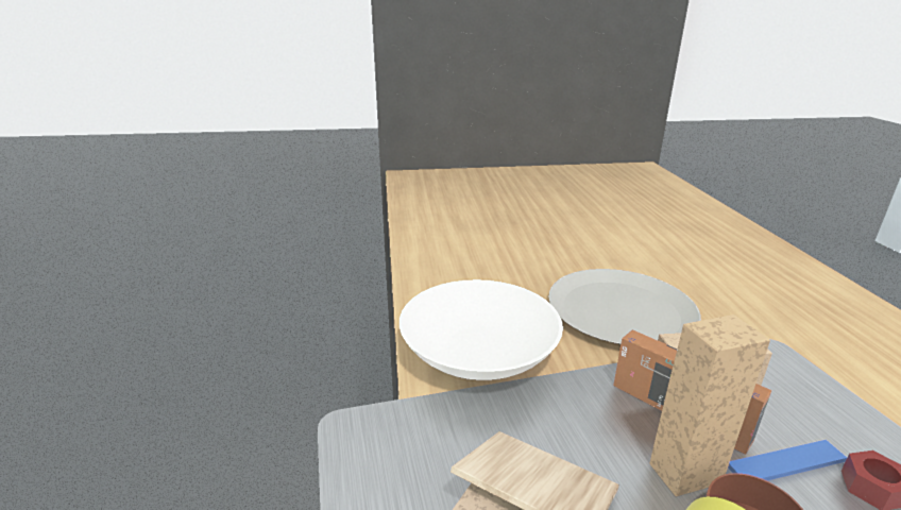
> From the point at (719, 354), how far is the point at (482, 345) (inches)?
9.0 inches
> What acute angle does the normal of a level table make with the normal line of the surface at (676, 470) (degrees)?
90 deg
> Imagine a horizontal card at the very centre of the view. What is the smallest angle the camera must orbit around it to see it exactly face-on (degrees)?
64 deg
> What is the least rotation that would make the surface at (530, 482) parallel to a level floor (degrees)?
22 deg
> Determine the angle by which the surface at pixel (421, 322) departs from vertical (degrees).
44 deg
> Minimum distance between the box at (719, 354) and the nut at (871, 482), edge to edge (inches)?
3.2 inches
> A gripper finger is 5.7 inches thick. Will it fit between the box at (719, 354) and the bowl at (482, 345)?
no
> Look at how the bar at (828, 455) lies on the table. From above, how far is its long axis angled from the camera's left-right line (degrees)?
14 deg
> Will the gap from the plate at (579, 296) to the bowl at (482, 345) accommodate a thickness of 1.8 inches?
no
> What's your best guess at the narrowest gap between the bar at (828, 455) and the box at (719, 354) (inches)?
0.5 inches
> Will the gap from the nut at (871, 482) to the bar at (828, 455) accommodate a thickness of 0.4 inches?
no
